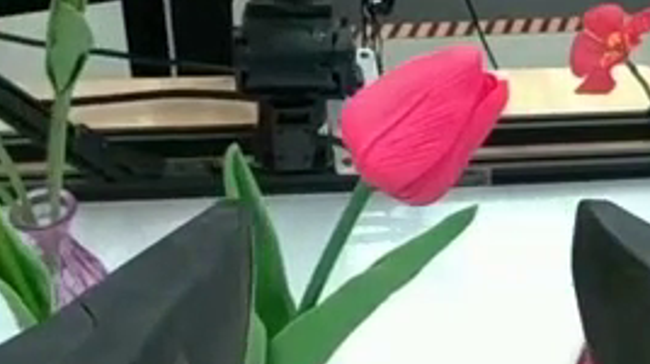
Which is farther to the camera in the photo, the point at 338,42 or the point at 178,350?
the point at 338,42

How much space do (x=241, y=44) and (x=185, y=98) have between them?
17.0 centimetres

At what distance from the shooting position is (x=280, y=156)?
0.617 m

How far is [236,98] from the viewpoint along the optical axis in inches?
27.98

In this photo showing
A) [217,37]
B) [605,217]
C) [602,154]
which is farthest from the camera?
[217,37]

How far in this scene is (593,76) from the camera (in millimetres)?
276

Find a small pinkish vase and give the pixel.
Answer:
[54, 246]

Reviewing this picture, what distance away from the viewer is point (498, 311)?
54.4 centimetres

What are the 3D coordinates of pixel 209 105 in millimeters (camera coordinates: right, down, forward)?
(-104, -70, 705)

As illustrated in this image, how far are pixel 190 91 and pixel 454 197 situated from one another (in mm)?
261

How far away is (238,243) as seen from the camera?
0.305 feet

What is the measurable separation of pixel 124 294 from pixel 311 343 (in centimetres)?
16.5

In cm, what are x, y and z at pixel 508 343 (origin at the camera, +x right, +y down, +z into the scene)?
(12.0, 10.5, 52.3)

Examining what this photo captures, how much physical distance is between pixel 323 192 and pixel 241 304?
0.537 m

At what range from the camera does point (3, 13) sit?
80.0cm

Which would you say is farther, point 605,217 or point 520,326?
point 520,326

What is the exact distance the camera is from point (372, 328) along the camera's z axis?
53.3 centimetres

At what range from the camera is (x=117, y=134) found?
0.667 metres
